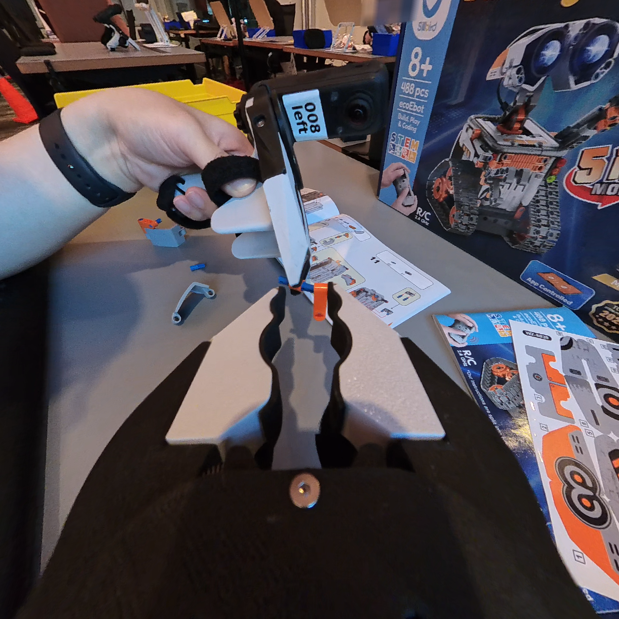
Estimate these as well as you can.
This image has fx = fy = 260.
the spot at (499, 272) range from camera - 28.2 centimetres
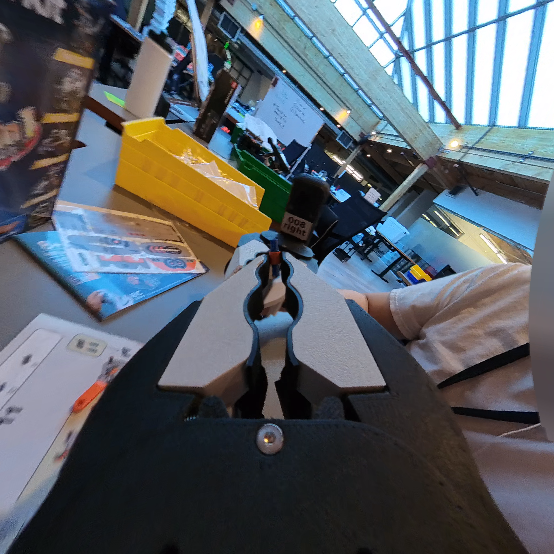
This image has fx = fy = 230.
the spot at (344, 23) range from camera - 482.1 centimetres
